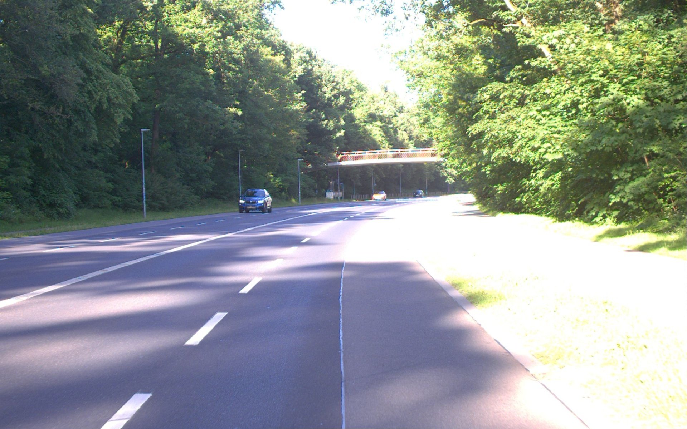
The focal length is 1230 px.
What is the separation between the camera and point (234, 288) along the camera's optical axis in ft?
62.6

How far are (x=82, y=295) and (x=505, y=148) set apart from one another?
38.0 metres

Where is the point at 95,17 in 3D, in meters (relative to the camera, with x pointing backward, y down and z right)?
(-61.74, -9.63, -12.36)

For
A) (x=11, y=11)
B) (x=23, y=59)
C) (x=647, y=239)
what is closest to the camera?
(x=647, y=239)

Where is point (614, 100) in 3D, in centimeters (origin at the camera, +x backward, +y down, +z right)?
(-3360, -298, 749)

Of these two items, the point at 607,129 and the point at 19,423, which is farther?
the point at 607,129

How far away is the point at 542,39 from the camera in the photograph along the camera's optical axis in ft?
141

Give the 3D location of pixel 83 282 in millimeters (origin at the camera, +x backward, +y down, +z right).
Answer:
(-20202, 1178, -4251)

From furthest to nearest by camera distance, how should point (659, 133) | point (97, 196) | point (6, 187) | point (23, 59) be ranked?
point (97, 196) → point (23, 59) → point (6, 187) → point (659, 133)

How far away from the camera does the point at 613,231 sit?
3583cm

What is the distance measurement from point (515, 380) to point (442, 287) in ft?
32.0

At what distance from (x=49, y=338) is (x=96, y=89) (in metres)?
50.7

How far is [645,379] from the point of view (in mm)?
9737

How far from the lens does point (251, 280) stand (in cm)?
2083

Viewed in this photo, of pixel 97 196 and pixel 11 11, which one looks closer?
pixel 11 11

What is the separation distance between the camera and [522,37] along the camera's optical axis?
4834cm

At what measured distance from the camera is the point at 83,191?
2478 inches

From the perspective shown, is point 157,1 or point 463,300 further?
point 157,1

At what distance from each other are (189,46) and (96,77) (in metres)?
17.6

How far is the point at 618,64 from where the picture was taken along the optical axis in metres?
33.2

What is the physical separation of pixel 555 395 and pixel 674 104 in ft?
85.6

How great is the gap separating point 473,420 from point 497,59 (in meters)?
53.2

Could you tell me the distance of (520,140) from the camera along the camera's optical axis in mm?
53083
